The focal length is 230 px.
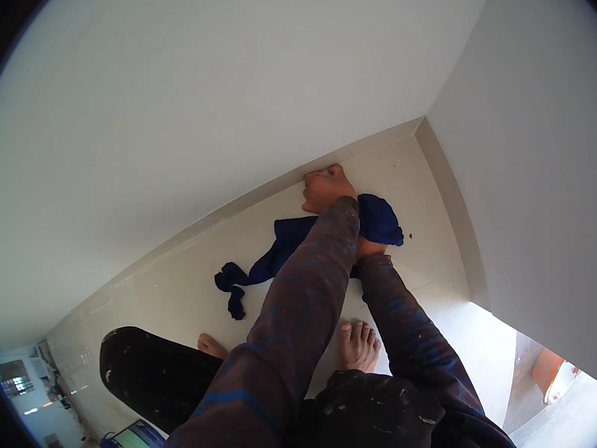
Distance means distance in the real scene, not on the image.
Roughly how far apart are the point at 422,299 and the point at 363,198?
27.9 centimetres

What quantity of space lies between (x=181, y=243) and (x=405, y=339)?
597mm

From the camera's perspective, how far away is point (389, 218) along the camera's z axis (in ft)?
1.496

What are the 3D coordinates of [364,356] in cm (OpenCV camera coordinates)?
(14.6, 30.5, 45.0)

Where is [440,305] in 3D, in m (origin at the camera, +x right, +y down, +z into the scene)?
(0.338, 0.198, 0.450)

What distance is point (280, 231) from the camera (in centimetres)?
52.1

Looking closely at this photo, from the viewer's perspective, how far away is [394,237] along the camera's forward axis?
1.482ft

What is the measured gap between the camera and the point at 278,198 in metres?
0.515

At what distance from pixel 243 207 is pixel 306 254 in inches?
12.09

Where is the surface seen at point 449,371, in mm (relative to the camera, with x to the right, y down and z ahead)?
(213, 215, 227)

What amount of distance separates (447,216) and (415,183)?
0.368 feet

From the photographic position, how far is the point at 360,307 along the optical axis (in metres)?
0.527

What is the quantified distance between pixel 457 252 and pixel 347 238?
0.328 meters

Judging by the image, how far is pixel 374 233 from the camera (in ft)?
1.425

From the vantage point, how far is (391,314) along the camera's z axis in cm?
35.6

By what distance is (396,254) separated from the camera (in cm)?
48.1

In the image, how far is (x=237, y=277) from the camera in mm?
550

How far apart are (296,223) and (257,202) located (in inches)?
4.02
